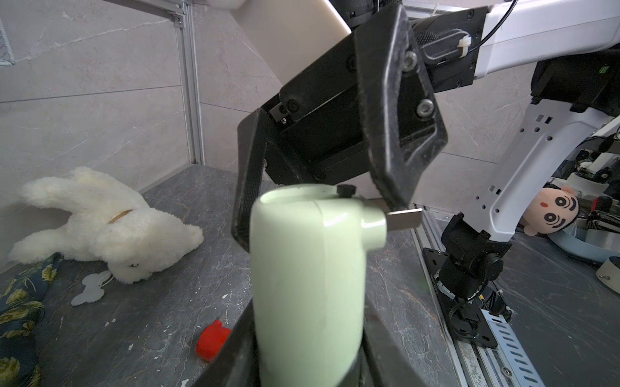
How far does the camera sit from the spot at pixel (123, 102)?
A) 545.8 cm
B) 250.0 cm
C) 114.5 cm
D) 52.5 cm
D

How far does the camera sit from the spot at pixel (207, 55)?
A) 27.4 cm
B) 17.5 cm
C) 67.6 cm
D) 43.0 cm
C

How far does the camera sit from the spot at pixel (471, 348)?
A) 13.2 cm
B) 8.1 cm
C) 21.7 cm
D) 35.7 cm
D

How far does the camera sit from the spot at pixel (143, 61)?
A) 97.3 cm
B) 170.3 cm
C) 55.6 cm
C

How far does the camera sit from the spot at pixel (488, 113)?
A) 131.8 cm
B) 89.6 cm
C) 193.8 cm
D) 60.9 cm
D

How far does the camera sit from the spot at pixel (196, 38)?
A) 111.2 cm
B) 39.2 cm
C) 66.1 cm
D) 187.3 cm
C

Now find how far the spot at pixel (123, 102) is from the spot at pixel (143, 61).
A) 7.1 cm
B) 11.8 cm
B

distance from the spot at pixel (207, 55) to the spot at pixel (488, 113)?
A) 84.6 cm
B) 25.4 cm
C) 46.4 cm
A

